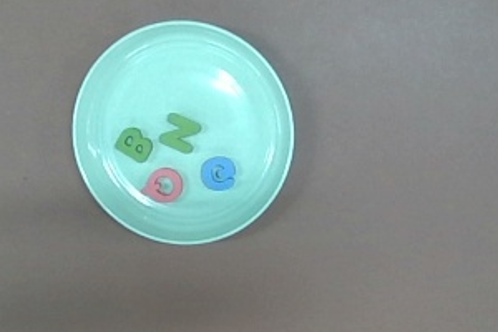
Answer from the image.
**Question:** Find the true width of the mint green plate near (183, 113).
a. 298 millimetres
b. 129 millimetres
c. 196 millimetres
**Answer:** c

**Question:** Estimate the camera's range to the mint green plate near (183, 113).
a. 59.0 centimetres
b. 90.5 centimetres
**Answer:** a

